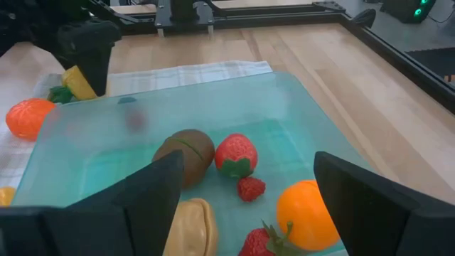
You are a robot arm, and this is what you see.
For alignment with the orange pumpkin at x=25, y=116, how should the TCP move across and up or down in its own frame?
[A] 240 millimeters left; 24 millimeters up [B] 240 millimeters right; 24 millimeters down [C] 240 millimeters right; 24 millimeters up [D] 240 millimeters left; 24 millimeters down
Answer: D
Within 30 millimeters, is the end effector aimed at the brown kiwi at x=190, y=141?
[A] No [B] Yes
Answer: A
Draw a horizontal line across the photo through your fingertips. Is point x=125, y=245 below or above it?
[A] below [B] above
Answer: A
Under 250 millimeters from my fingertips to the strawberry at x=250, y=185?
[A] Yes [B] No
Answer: A
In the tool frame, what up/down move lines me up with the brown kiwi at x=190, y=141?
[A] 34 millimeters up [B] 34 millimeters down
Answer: B
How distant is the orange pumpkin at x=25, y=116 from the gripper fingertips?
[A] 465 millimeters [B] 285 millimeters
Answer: B
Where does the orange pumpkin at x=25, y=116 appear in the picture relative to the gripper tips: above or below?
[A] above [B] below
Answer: A
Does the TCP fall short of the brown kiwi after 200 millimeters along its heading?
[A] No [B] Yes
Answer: A
